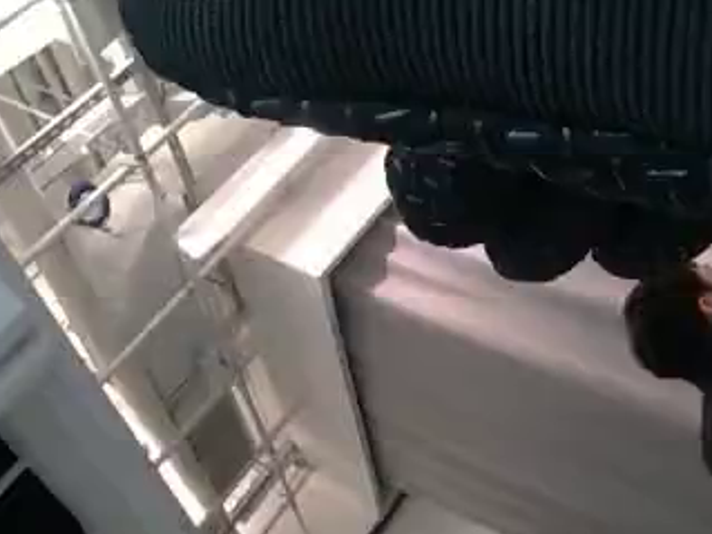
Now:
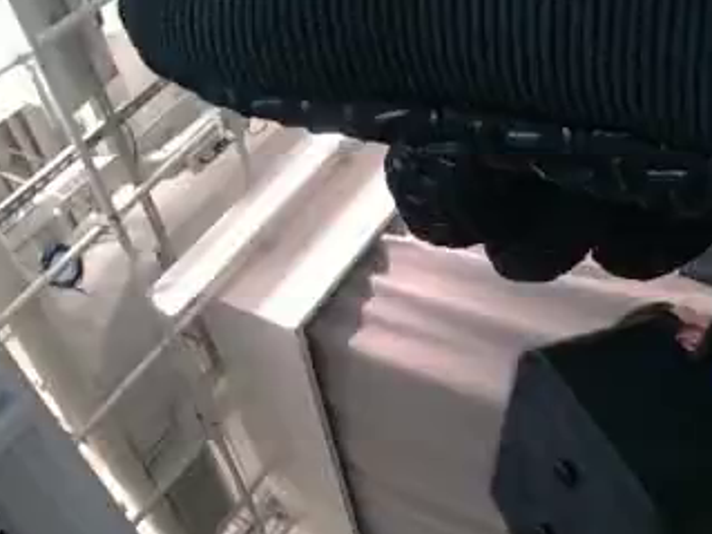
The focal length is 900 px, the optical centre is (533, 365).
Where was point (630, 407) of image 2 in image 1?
moved
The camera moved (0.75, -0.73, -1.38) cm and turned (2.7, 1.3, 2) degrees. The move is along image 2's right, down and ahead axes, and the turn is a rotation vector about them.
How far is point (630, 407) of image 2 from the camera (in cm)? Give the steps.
Match in image 1: it moved, so can't triangulate
Depth ≈ 13.3 cm
